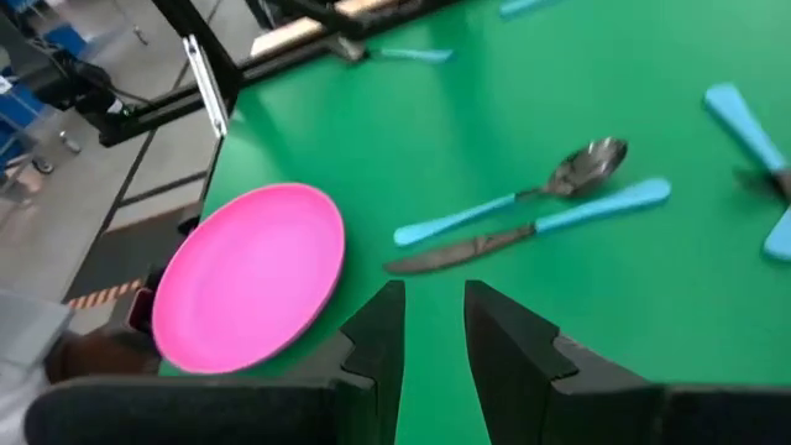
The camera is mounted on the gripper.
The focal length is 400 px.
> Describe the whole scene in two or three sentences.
A bright green tabletop holds a pink plate and several pieces of metal cutlery with light blue handles. Two black gripper fingers reach in from the bottom of the view. Beyond the table there is a pale floor with dark framework and some blue objects in the background.
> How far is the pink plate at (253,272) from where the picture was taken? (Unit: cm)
It's 38.8 cm away.
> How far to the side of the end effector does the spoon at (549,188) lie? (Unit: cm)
Probably 11.6 cm to the right.
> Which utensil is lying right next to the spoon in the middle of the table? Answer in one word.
Knife
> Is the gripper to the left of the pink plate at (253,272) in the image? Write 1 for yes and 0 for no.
0
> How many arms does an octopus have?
An octopus has eight arms.
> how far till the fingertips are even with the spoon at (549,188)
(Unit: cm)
About 22.7 cm, forward only.
